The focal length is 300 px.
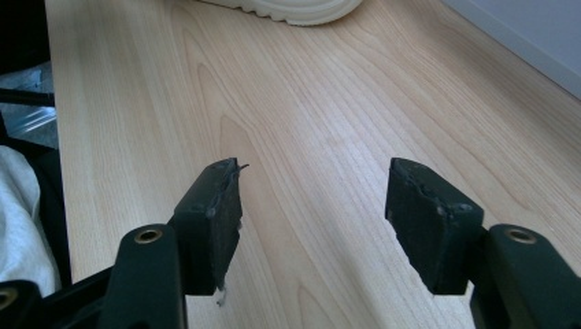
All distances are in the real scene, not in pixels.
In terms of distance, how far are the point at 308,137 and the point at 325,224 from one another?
0.059 metres

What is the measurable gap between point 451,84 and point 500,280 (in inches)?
6.86

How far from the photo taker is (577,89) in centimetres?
18.0

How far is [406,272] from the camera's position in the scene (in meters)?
0.156

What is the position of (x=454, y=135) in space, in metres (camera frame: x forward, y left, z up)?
(0.184, -0.102, 0.018)

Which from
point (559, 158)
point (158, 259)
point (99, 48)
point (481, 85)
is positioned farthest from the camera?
point (99, 48)

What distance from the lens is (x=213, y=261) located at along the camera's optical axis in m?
0.072

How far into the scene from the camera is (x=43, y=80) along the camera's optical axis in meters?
1.178

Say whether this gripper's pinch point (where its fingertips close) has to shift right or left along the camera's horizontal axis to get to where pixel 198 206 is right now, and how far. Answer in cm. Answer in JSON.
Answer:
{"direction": "left", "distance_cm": 3.1}

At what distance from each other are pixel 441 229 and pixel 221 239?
0.177ft

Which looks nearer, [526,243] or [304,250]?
[526,243]

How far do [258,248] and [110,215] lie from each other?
0.348 feet

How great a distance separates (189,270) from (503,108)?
20.5 cm

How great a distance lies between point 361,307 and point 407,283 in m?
0.027

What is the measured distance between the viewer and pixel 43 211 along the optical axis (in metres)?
0.201

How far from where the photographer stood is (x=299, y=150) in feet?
0.645

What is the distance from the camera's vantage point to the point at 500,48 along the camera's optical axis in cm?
20.5

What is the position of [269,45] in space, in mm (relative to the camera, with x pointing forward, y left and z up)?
(240, 17, 96)

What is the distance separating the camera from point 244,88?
226mm

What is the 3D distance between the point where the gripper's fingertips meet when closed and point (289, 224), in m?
0.071

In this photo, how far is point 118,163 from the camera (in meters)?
0.215

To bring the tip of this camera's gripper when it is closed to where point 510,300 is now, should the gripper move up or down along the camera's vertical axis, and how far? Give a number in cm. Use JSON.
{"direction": "down", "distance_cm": 1.9}

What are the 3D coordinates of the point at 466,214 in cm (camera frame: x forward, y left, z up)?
(6.8, -4.0, -1.2)

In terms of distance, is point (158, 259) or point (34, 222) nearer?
point (158, 259)

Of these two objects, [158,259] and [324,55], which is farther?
[324,55]

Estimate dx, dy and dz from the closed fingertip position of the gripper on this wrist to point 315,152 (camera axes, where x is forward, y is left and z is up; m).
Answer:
(0.081, -0.008, 0.014)

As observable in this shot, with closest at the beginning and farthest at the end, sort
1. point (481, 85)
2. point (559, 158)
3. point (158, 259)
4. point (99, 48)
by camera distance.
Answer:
point (158, 259), point (559, 158), point (481, 85), point (99, 48)
